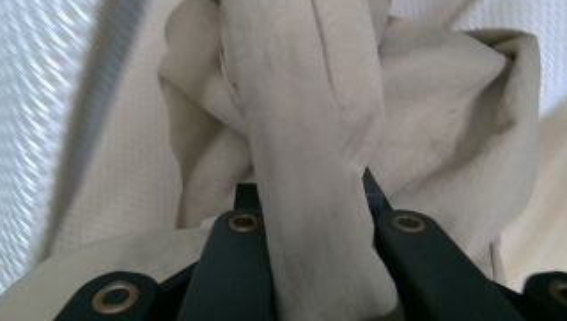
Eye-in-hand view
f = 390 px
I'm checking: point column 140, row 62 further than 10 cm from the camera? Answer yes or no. yes
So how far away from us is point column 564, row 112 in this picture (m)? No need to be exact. 0.26 m
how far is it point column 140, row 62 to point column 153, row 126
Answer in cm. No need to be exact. 4 cm
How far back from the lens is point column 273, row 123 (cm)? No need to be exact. 8 cm
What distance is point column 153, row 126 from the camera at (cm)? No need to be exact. 19 cm
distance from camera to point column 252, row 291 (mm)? 62 mm
